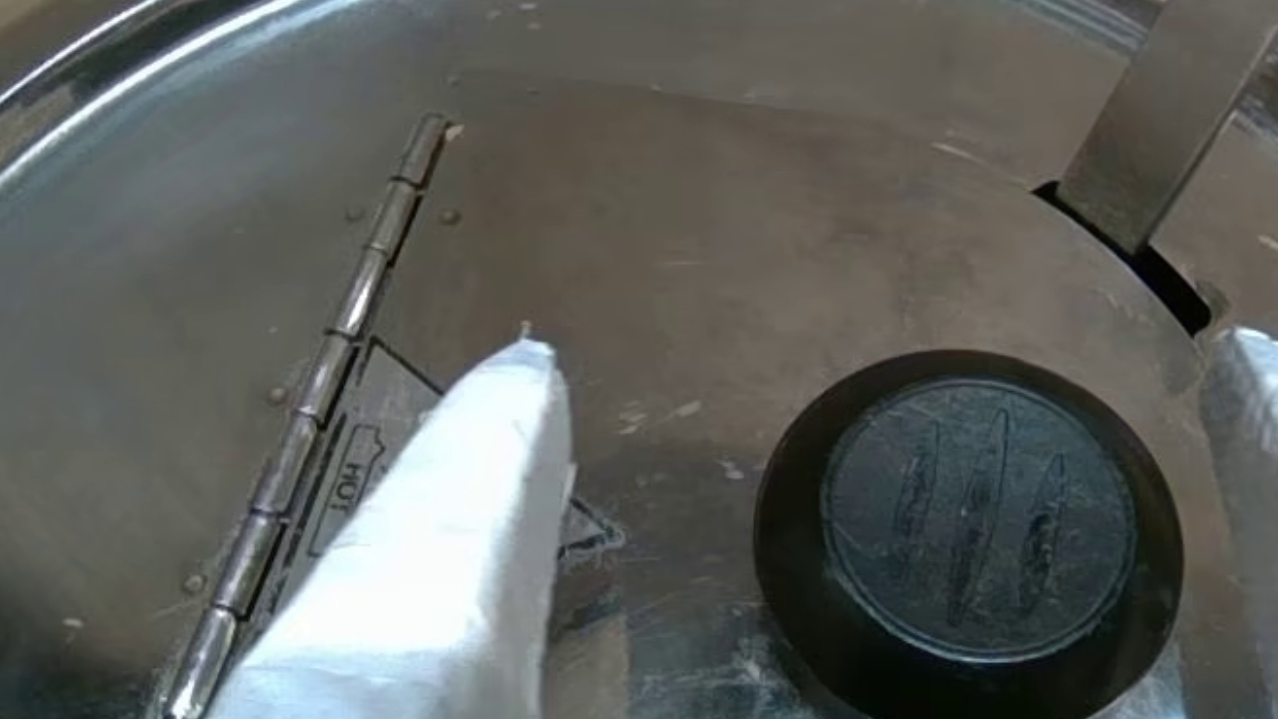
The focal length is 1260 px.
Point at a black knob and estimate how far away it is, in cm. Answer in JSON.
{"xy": [970, 525], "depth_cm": 12.1}
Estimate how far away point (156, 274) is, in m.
0.16
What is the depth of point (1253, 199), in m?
0.17
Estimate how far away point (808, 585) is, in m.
0.13
